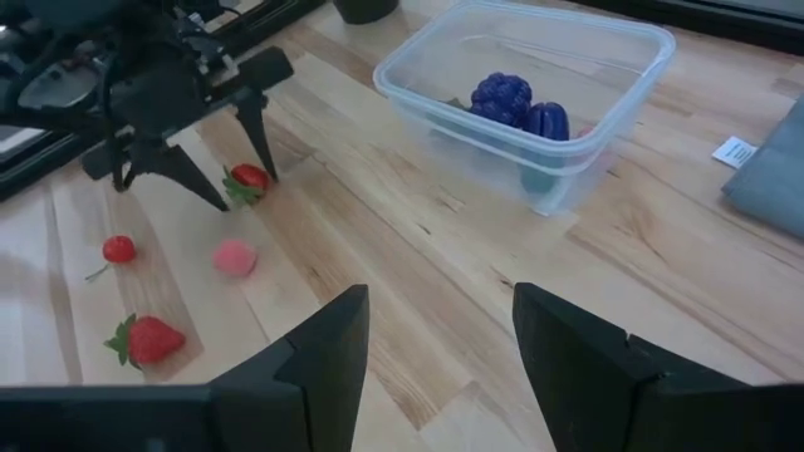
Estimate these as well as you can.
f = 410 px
Question: If a divider were set up midway between the strawberry at [146, 339] and the purple eggplant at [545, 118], which compartment would the purple eggplant end up in, from the camera's view: left or right?
Answer: right

Question: If a person looks straight into the lens, is the purple eggplant on their right side relative to the strawberry at [146, 339]?
Answer: no

Question: Which of the purple eggplant or the strawberry at [146, 339] survives longer if the picture is cropped upward from its bottom?
Answer: the purple eggplant

